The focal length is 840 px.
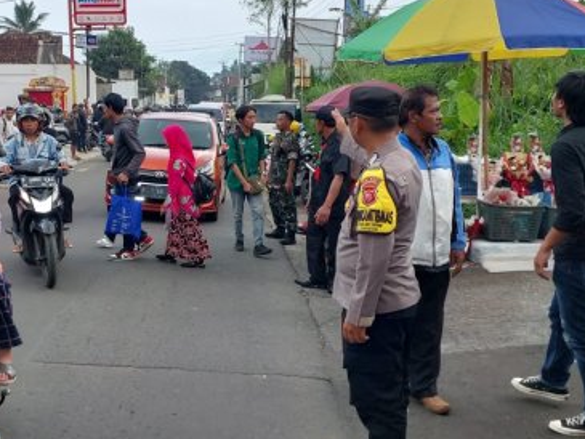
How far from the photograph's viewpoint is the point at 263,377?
5557 millimetres

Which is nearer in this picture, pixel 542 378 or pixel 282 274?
pixel 542 378

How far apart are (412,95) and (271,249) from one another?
6.22 m

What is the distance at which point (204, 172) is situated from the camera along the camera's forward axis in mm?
12855

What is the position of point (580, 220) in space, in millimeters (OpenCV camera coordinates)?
(1416, 5, 4413)

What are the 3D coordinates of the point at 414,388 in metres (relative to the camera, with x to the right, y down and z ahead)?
(0.72, 1.01, 5.18)

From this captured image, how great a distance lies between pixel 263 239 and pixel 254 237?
40 centimetres

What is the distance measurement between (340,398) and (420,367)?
0.52 m

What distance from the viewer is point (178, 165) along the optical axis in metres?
9.19

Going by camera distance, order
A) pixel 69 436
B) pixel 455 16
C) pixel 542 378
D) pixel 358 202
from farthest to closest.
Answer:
pixel 455 16 → pixel 542 378 → pixel 69 436 → pixel 358 202

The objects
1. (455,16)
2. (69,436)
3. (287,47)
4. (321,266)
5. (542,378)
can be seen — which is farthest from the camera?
(287,47)

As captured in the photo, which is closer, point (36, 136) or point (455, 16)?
point (455, 16)

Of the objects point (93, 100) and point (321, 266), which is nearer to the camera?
point (321, 266)

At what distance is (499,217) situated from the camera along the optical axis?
9.20 meters

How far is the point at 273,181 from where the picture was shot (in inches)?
433

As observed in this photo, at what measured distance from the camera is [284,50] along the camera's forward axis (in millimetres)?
43155

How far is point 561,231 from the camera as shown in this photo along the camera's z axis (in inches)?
176

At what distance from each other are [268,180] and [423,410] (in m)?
6.36

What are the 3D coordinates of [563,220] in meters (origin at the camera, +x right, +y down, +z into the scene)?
(1.34, 0.00, 4.44)

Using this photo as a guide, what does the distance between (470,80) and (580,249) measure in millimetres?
9401

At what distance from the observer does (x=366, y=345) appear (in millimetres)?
3797

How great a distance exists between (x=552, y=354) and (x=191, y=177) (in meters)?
4.99

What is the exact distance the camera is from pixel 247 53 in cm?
5315
